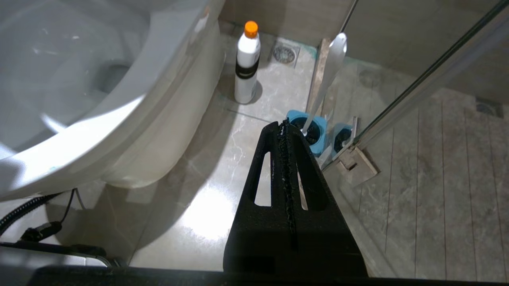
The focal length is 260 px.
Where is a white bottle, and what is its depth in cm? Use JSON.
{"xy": [248, 45], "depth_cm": 61.7}
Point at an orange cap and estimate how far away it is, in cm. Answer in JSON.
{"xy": [251, 26], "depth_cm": 60.2}
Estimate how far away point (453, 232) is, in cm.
70.0
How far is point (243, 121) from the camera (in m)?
0.796
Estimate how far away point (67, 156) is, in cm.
30.6
